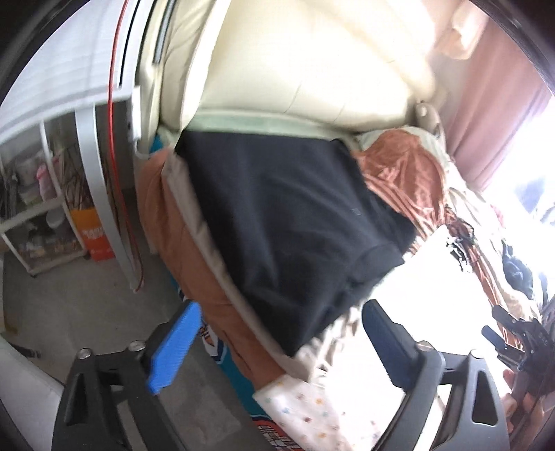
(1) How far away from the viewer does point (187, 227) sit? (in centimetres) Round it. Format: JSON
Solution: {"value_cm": 23}
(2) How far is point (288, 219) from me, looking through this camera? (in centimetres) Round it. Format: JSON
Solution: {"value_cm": 19}
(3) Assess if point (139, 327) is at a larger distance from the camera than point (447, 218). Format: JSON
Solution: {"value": false}
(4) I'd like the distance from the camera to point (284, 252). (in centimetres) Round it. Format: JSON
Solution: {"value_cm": 17}
